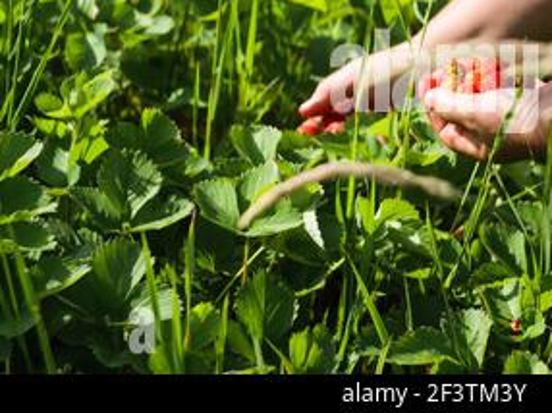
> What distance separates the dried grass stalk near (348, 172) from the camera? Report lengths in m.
1.63 metres
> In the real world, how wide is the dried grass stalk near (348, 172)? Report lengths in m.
0.01 metres
